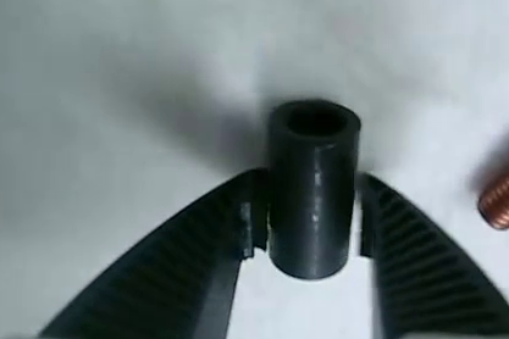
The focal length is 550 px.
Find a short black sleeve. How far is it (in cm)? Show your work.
Location: (315, 167)
Edges: (269, 188), (356, 190)
Span in the image = sqrt((356 - 269)**2 + (190 - 188)**2) = 87 px
Real span ~ 1.9 cm
Depth = focal length * real span / span in the image = 550 * 1.9 / 87 = 12.0 cm
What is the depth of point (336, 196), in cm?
11.6
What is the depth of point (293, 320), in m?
0.146
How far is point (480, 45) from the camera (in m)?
0.104
